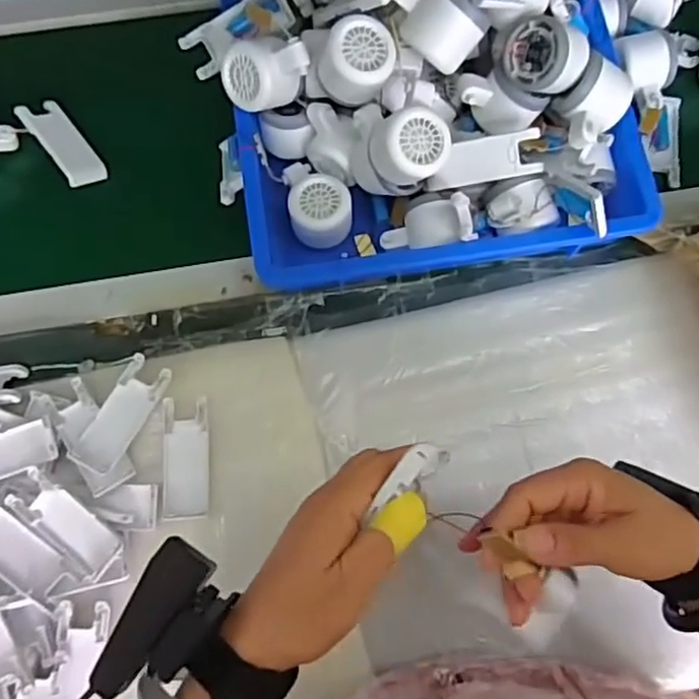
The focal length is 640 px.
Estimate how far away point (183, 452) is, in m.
0.559
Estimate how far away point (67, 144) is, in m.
0.637
